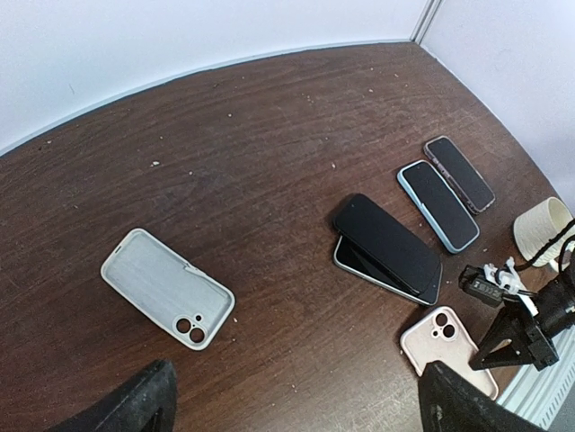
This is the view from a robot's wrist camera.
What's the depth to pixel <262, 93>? Maybe 47.9 cm.
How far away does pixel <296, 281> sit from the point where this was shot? Its depth is about 34.2 cm.
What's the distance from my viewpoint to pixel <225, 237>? Roughly 35.1 cm.
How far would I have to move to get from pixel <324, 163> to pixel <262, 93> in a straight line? About 17.4 cm.
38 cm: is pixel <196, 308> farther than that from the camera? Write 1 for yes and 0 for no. 0
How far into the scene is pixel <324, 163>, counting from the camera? 42.8 cm.
